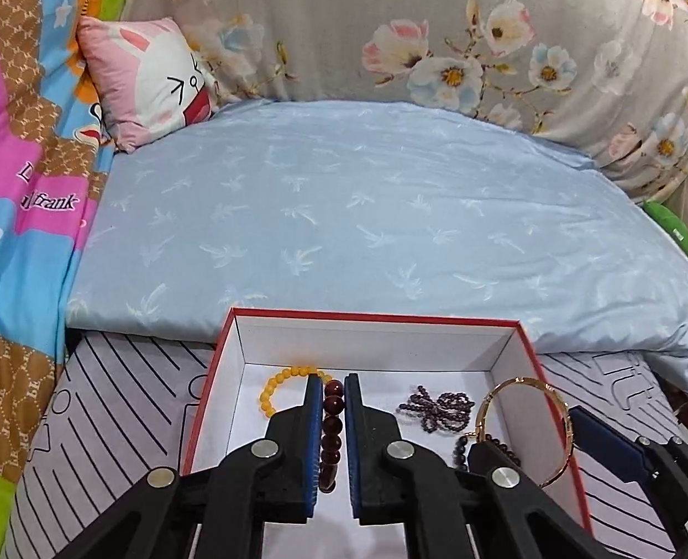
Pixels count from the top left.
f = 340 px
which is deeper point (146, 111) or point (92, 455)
Point (146, 111).
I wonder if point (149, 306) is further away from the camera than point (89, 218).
No.
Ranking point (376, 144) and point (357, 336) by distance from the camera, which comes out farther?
Point (376, 144).
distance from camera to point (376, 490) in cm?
Around 6.9 centimeters.
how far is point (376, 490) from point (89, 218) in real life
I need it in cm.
Around 45.4 centimeters.
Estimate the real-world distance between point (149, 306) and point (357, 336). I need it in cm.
Around 18.2 centimeters.
